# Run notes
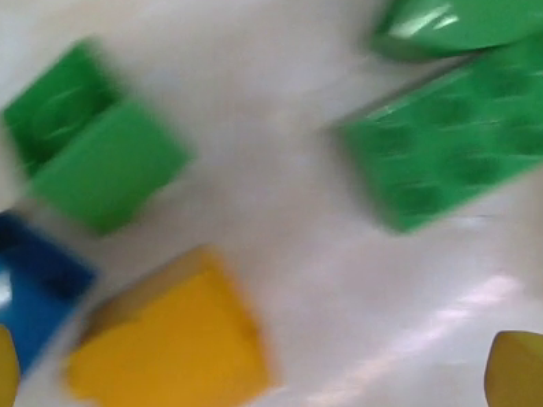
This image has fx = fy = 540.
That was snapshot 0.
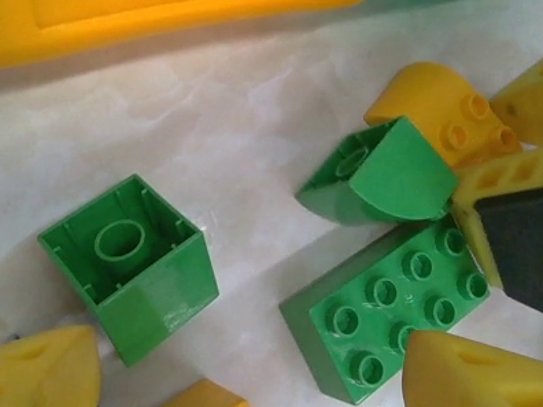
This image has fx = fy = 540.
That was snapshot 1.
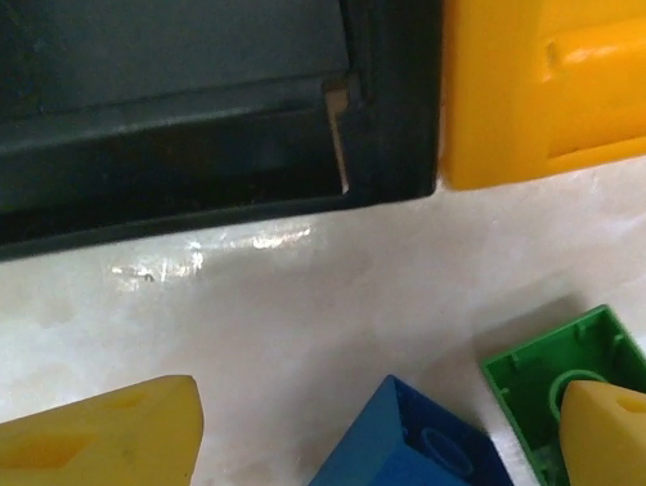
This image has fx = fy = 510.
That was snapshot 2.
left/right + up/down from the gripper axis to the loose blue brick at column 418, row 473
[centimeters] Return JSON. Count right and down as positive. {"right_cm": 0.7, "down_cm": 1.2}
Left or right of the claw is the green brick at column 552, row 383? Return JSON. {"estimate": "right"}
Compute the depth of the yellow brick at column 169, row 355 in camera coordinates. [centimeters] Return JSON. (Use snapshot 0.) {"estimate_cm": 12.0}
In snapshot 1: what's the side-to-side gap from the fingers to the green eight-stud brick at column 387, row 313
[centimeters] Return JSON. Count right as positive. {"right_cm": 4.1}
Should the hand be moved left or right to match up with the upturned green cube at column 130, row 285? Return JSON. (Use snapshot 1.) {"estimate": "left"}
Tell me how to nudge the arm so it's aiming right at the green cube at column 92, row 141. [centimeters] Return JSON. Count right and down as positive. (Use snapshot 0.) {"right_cm": -3.5, "down_cm": -2.4}
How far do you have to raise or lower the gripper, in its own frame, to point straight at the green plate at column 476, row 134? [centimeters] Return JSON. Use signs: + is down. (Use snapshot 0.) {"down_cm": -1.9}
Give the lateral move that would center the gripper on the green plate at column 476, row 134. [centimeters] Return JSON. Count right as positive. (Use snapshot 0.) {"right_cm": 5.5}
